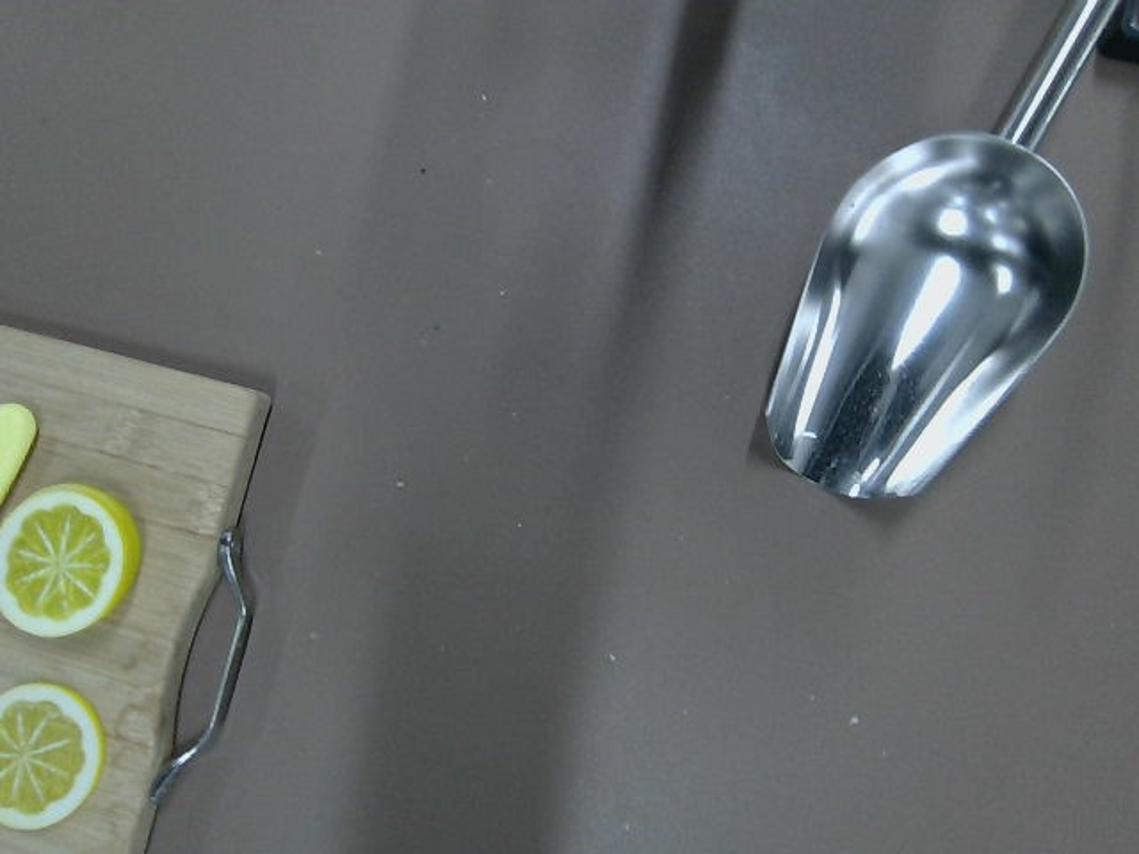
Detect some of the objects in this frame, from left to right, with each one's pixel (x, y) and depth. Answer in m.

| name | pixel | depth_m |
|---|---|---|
| yellow lemon slice | [18, 429] | 0.352 |
| yellow lemon slice | [52, 742] | 0.337 |
| yellow lemon slice | [70, 554] | 0.336 |
| wooden cutting board | [178, 449] | 0.353 |
| metal scoop | [951, 265] | 0.336 |
| black plastic part | [1120, 41] | 0.361 |

